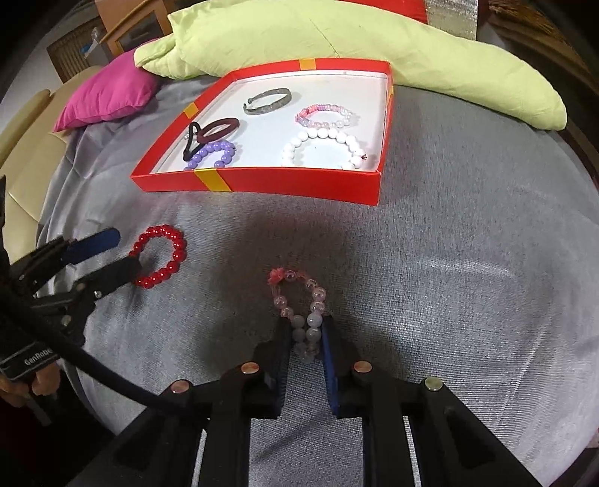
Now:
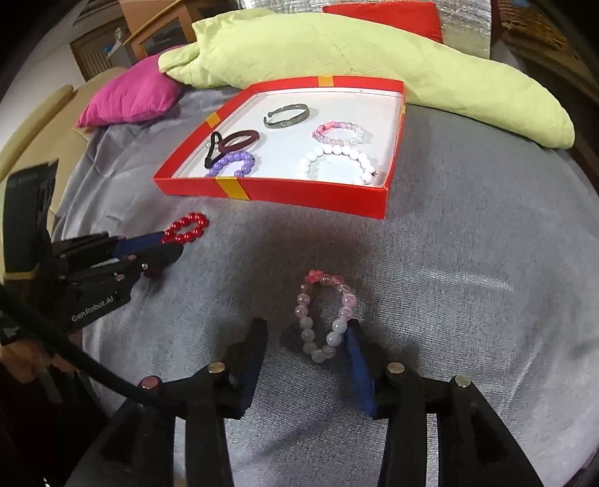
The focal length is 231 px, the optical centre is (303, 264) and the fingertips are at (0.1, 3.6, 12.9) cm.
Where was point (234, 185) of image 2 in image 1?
[215, 176]
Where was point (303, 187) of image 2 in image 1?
[288, 174]
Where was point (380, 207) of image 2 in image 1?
[372, 192]
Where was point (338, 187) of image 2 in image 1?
[327, 173]
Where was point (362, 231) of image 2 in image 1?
[355, 219]
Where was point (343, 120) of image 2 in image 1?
[327, 103]
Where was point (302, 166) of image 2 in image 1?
[286, 152]
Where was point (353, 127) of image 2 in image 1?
[339, 109]
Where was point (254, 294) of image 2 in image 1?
[243, 294]
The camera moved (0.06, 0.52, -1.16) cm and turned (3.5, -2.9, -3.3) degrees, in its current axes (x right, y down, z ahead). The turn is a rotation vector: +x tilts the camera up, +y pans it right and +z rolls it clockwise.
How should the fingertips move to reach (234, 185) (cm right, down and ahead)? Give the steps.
Same point in image 1: (215, 176)
Lens distortion: too large to triangulate
Estimated depth: about 18.3 cm
Right of the camera: about -5.8 cm
Down from the camera: about -6.7 cm
Offset = (right, down, depth) - fingertips = (-5.8, -6.7, 18.3) - (0.1, 3.6, 12.9) = (-5.9, -10.3, 5.4) cm
Would the fingertips close on that exact spot? no
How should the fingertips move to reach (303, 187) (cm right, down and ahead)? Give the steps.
Same point in image 1: (288, 174)
Lens distortion: small
Without the rotation = (288, 174) rotated by (-3.5, 2.9, 3.3) degrees = (305, 190)
Parallax in y = 190 - 187 = 3 px, too small to triangulate
Estimated depth: about 15.9 cm
Right of the camera: about 0.0 cm
Down from the camera: about -5.5 cm
Offset = (right, down, depth) - fingertips = (0.0, -5.5, 15.9) - (0.1, 3.6, 12.9) = (-0.1, -9.1, 3.0) cm
Would the fingertips close on that exact spot? no
